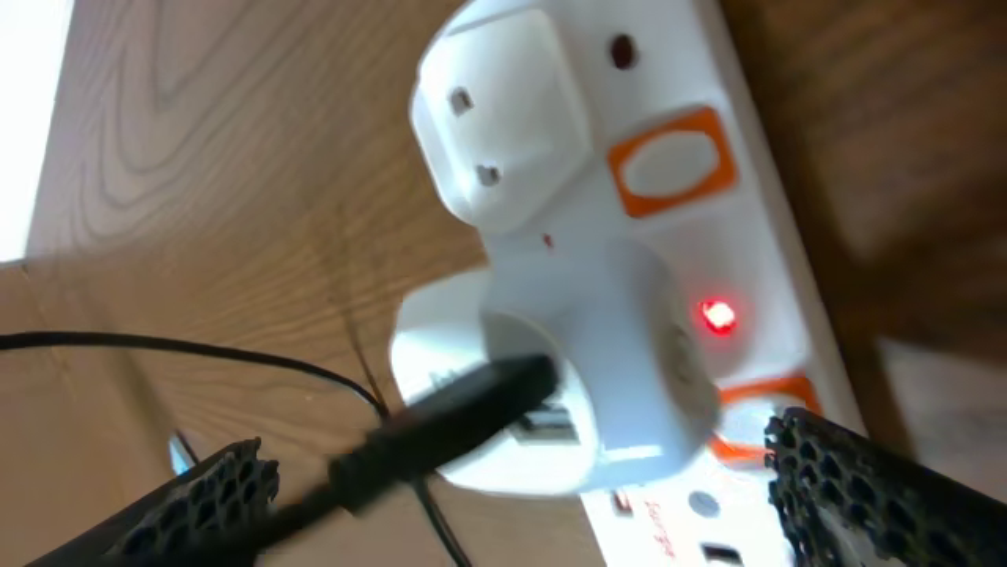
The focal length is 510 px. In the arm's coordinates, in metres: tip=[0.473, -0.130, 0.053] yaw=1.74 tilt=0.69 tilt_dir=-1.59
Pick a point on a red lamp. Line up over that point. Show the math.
Red lamp: pixel (716, 315)
Where the gripper would land: (512, 456)
Offset right in the picture ≈ 0.025 m
Offset up in the picture ≈ 0.025 m
Picture right, in the arm's axes = (cos(yaw), sin(yaw)) = (cos(1.74), sin(1.74)) = (-0.168, 0.986)
Picture up, in the arm's axes = (-sin(yaw), cos(yaw)) = (-0.986, -0.168)
Move = offset right × picture right + offset up × picture up = 0.025 × (-0.168, 0.986) + 0.025 × (-0.986, -0.168) = (-0.029, 0.020) m
Target = tip + move = (0.473, -0.130) + (-0.029, 0.020) = (0.444, -0.110) m
Distance to move = √((-0.029)² + 0.020²) = 0.035 m
Lined up before moving (within 0.02 m)? 0.035 ≥ 0.02, so no
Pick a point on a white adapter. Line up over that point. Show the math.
White adapter: pixel (582, 378)
Where the gripper would land: (512, 456)
Offset right in the picture ≈ 0.015 m
Offset up in the picture ≈ 0.022 m
Picture right, in the arm's axes = (cos(yaw), sin(yaw)) = (cos(1.74), sin(1.74)) = (-0.168, 0.986)
Picture up, in the arm's axes = (-sin(yaw), cos(yaw)) = (-0.986, -0.168)
Move = offset right × picture right + offset up × picture up = 0.015 × (-0.168, 0.986) + 0.022 × (-0.986, -0.168) = (-0.024, 0.011) m
Target = tip + move = (0.473, -0.130) + (-0.024, 0.011) = (0.449, -0.119) m
Distance to move = √((-0.024)² + 0.011²) = 0.026 m
Lined up before moving (within 0.02 m)? 0.026 ≥ 0.02, so no
